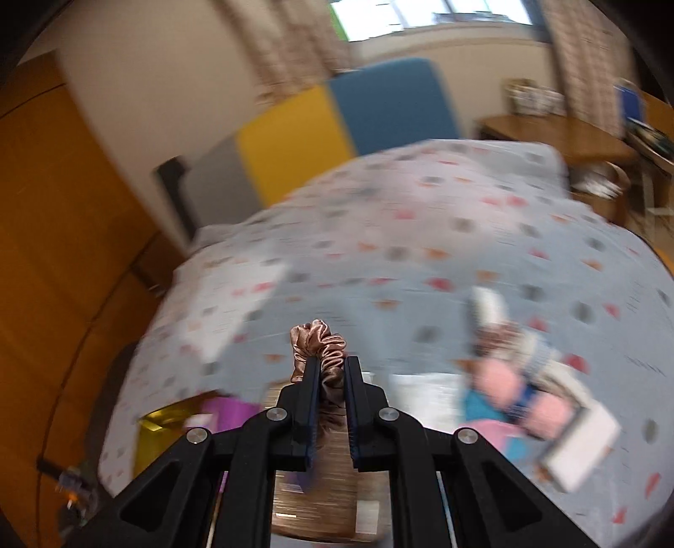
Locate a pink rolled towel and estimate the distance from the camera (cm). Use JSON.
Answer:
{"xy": [506, 388], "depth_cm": 20.7}

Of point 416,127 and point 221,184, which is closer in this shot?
point 416,127

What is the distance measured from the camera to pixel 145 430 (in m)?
0.39

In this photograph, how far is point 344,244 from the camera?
58.5 cm

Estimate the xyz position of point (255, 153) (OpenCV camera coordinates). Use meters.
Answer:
(-0.272, -0.511, 0.811)

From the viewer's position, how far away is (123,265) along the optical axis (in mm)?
1059

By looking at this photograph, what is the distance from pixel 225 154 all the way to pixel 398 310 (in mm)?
885

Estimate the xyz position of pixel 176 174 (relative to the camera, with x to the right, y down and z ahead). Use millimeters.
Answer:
(-745, -578, 988)

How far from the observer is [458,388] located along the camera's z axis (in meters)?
0.27

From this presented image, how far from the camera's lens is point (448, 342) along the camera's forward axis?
317mm

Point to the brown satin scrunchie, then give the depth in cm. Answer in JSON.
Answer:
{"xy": [318, 342], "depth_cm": 12.1}

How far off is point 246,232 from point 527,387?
866 millimetres

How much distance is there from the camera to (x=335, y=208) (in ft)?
2.30

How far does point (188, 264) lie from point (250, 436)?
3.526 feet

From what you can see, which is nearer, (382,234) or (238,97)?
(382,234)

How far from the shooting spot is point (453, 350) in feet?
1.01

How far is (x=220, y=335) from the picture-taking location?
1.725ft

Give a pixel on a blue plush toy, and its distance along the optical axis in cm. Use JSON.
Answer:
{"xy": [480, 407], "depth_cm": 22.6}

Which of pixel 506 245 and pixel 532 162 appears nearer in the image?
pixel 506 245

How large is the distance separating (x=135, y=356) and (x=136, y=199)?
1.05 meters
